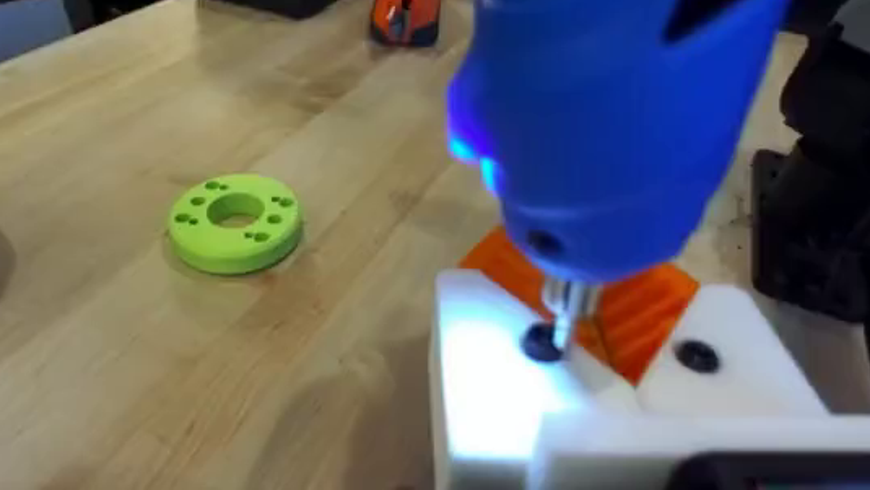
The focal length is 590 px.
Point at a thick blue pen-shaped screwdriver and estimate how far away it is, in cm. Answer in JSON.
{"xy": [628, 67], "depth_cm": 9.8}
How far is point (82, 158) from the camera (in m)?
0.473
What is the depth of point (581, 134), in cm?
10.6
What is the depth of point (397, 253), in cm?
41.6
